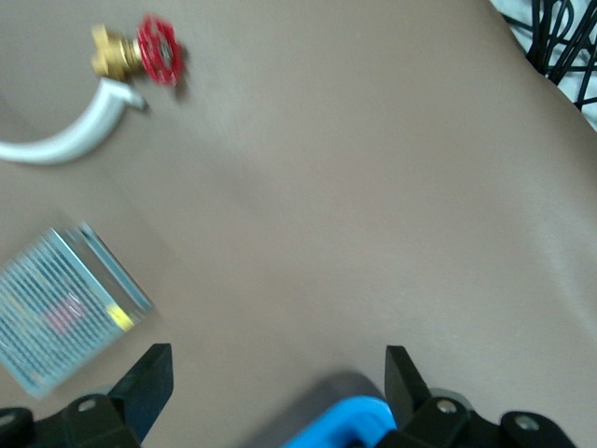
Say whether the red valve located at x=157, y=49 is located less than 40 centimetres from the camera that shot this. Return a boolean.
true
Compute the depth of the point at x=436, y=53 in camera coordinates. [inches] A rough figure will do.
The point at x=436, y=53 sits about 13 inches away.
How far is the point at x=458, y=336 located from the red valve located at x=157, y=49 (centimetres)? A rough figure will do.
37 centimetres or so.
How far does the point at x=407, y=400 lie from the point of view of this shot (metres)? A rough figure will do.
0.12 metres or so.
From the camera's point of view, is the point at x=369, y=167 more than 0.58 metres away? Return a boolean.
false
